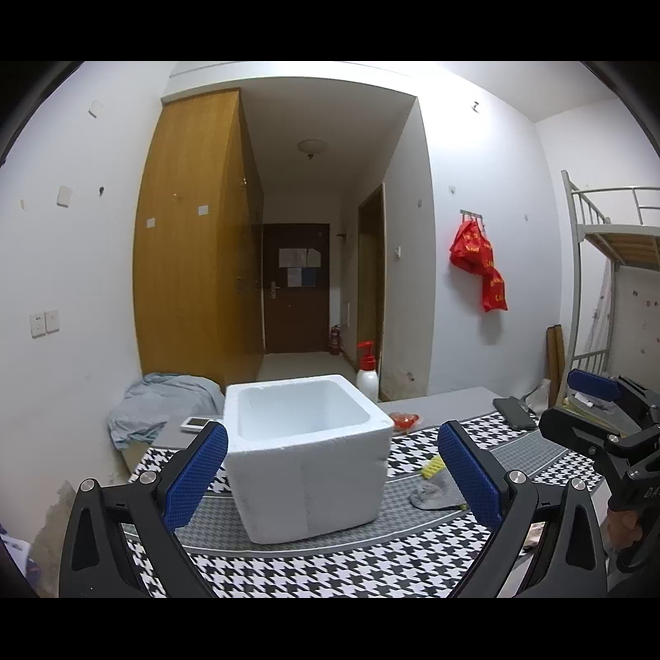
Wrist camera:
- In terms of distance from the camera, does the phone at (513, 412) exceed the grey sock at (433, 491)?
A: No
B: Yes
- B
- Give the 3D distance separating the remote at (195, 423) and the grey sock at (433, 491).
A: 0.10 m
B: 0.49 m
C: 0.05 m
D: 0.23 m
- B
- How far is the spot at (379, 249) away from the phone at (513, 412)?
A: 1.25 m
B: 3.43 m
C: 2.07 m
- C
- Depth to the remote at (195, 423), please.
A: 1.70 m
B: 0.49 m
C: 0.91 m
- B
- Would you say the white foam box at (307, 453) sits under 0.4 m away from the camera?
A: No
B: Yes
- B
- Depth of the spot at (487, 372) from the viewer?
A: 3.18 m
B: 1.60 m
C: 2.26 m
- B
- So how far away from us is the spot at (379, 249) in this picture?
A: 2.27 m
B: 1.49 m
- A
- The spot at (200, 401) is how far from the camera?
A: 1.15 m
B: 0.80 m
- A
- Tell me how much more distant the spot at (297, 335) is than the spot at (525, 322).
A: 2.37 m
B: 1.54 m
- A
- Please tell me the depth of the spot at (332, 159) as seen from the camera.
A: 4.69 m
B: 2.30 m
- B
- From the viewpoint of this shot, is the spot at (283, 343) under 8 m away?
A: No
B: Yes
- B
